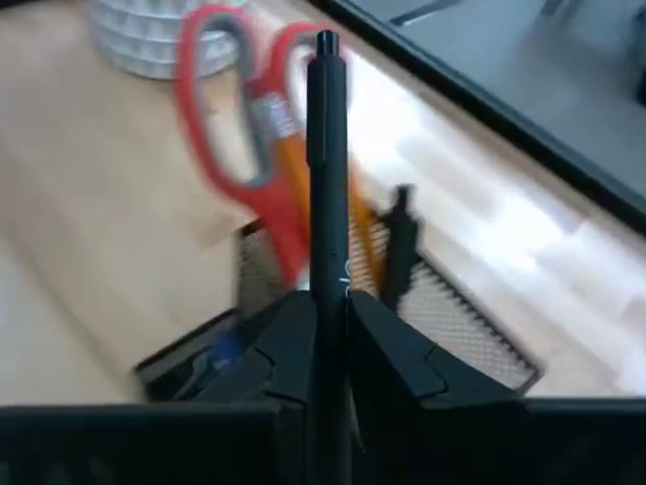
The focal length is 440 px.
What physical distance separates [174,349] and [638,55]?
8.938 ft

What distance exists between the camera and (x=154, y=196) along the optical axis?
0.920 ft

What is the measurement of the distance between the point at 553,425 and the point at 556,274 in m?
0.318

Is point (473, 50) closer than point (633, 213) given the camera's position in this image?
No

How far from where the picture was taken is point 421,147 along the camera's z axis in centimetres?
36.6

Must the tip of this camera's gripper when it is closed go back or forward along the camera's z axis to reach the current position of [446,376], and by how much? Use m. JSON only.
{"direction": "back", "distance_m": 0.043}

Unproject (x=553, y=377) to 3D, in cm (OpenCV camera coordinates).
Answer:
(13.8, 8.1, 27.2)

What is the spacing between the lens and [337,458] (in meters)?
0.096

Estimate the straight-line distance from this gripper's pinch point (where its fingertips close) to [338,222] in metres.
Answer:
0.023

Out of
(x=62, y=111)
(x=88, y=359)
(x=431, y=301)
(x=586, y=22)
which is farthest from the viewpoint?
(x=586, y=22)

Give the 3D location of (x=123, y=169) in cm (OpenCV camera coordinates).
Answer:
(-13.5, -4.9, 28.7)

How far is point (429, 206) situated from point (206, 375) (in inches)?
8.01

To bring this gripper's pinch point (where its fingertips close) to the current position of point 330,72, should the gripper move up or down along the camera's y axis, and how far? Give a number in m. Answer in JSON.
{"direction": "up", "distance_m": 0.065}

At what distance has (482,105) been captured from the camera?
395 millimetres

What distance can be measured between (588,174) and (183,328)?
0.336 metres

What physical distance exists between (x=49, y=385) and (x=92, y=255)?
7.6cm

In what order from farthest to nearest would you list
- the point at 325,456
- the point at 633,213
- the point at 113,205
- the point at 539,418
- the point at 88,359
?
1. the point at 633,213
2. the point at 113,205
3. the point at 88,359
4. the point at 325,456
5. the point at 539,418

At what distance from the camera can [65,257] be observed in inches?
9.59

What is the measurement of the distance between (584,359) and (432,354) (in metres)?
0.261

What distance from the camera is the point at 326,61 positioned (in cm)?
12.0

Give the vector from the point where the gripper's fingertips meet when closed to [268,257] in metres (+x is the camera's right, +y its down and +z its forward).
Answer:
(-0.025, -0.012, 0.059)

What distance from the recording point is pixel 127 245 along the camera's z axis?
257 mm

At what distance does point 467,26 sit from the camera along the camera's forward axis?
6.874 feet

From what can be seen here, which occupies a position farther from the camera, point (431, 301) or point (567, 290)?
point (567, 290)

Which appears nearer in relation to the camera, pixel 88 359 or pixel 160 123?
pixel 88 359

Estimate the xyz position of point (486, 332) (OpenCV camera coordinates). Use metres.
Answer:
(0.061, 0.034, 0.169)

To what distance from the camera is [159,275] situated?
25.1cm
